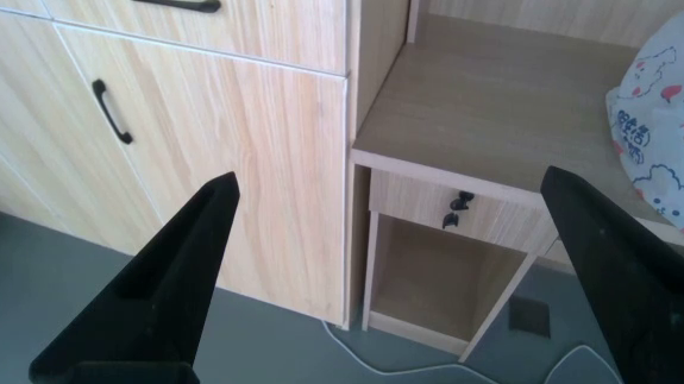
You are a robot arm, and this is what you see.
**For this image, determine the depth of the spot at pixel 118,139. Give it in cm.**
Roughly 75.4 centimetres.

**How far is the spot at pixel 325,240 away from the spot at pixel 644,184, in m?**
Roughly 0.500 metres.

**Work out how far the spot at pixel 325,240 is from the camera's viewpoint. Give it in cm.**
Roughly 74.6 centimetres.

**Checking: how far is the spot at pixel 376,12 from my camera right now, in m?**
Roughly 0.491 metres.

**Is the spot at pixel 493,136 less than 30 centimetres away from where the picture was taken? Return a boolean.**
False

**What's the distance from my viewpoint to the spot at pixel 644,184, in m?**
Roughly 0.478 metres.

